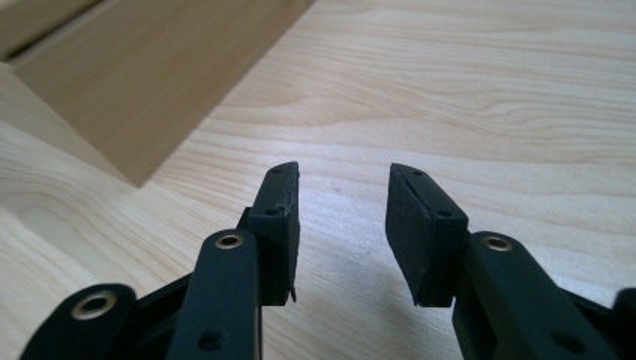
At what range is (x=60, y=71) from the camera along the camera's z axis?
12.3cm

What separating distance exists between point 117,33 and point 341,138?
109mm

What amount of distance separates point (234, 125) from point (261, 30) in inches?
2.86

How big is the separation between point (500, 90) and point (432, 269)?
134 millimetres

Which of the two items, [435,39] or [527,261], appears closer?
[527,261]

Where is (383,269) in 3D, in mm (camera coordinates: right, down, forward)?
(25, 34, 125)

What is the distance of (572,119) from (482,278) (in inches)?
5.26

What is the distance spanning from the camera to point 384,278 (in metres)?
0.123

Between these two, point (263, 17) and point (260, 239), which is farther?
point (263, 17)

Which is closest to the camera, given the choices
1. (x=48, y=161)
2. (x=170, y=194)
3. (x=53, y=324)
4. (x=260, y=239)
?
(x=53, y=324)

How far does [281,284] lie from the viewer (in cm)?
7.8

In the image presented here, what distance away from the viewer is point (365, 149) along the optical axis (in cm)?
16.0

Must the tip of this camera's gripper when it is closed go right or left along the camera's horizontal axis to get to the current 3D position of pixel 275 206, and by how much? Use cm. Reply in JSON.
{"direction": "left", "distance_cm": 1.9}

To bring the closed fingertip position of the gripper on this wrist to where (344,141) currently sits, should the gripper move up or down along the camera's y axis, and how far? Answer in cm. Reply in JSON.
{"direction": "up", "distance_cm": 2.6}

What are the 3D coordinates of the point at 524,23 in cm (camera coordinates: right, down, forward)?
(12.6, -9.5, 19.7)

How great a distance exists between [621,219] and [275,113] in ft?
0.530

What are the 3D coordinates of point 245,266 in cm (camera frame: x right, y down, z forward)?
(-1.4, 1.7, 6.2)

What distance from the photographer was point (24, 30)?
0.110 metres

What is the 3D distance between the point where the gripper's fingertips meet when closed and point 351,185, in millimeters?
38

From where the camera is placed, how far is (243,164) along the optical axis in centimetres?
16.8

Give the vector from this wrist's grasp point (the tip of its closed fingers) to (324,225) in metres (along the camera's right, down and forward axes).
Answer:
(-0.006, 0.013, 0.027)

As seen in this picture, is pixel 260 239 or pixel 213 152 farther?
pixel 213 152

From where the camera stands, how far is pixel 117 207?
16.4 cm

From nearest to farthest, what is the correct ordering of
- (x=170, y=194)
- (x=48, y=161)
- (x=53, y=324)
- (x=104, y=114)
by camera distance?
(x=53, y=324) < (x=104, y=114) < (x=170, y=194) < (x=48, y=161)

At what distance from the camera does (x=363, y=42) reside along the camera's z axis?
0.212 meters

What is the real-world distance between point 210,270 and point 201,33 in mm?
152

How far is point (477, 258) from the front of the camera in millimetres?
65
